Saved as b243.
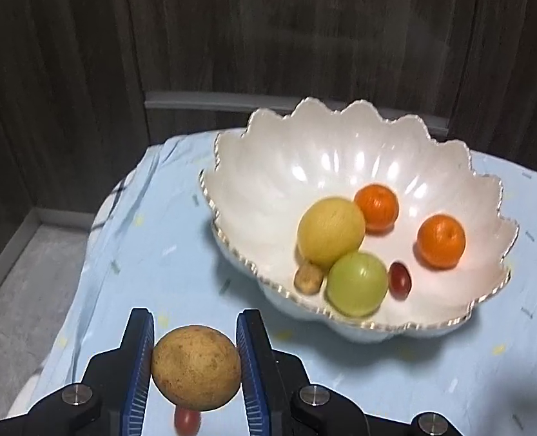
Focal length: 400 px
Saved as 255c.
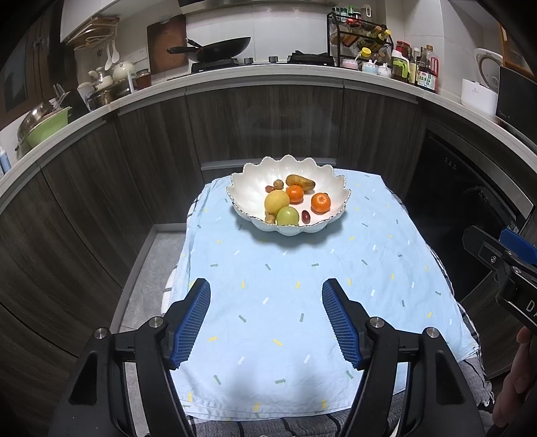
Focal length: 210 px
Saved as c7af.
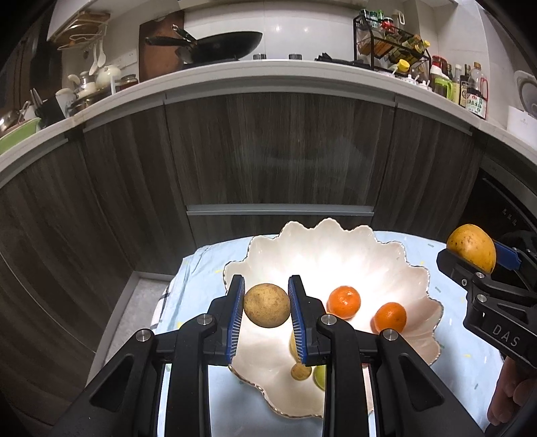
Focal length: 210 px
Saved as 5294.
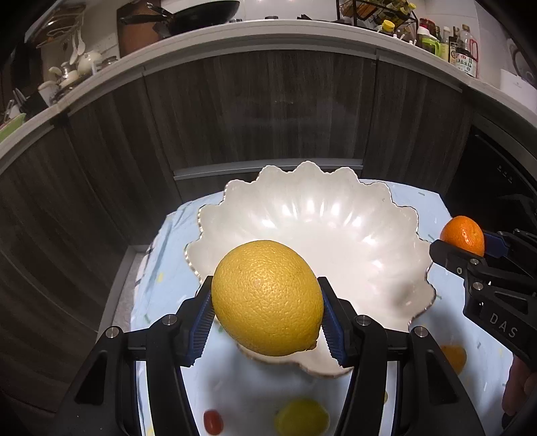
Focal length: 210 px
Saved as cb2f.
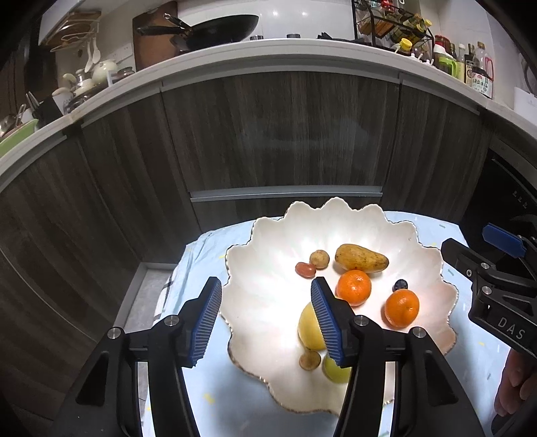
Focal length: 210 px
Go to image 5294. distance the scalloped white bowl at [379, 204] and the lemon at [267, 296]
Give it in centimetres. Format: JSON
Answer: {"answer_cm": 25.9}
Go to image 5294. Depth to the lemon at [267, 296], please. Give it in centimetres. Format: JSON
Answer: {"answer_cm": 7.8}
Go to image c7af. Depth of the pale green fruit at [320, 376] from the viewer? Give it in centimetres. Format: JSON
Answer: {"answer_cm": 16.8}
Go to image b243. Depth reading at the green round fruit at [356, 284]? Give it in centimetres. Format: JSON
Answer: {"answer_cm": 28.4}
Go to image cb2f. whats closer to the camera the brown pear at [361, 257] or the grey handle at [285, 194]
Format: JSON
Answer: {"answer": "brown pear"}
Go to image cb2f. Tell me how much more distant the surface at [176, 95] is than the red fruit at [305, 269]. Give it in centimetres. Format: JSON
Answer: {"answer_cm": 11.7}
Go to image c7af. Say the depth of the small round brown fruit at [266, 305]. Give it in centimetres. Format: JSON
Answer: {"answer_cm": 9.9}
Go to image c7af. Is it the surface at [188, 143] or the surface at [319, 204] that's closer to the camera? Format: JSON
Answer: {"answer": "surface at [188, 143]"}
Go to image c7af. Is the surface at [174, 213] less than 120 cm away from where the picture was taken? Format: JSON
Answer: {"answer": true}
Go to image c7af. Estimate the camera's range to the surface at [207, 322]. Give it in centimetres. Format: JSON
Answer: {"answer_cm": 7.1}
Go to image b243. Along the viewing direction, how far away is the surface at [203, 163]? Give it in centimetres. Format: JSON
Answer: {"answer_cm": 44.0}
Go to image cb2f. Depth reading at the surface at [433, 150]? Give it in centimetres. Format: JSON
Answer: {"answer_cm": 42.9}
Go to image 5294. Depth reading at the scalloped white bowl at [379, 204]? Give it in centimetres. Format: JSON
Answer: {"answer_cm": 26.8}
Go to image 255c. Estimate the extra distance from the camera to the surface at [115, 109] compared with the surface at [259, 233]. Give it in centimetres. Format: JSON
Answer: {"answer_cm": 15.1}
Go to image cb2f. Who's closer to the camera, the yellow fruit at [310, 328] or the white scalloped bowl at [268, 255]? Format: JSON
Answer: {"answer": "yellow fruit"}
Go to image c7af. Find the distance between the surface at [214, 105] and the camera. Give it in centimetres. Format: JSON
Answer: {"answer_cm": 41.9}
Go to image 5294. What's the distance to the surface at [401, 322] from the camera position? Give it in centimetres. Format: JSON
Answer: {"answer_cm": 15.3}
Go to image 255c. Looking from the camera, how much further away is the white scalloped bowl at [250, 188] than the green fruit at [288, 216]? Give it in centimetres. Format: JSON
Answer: {"answer_cm": 11.0}
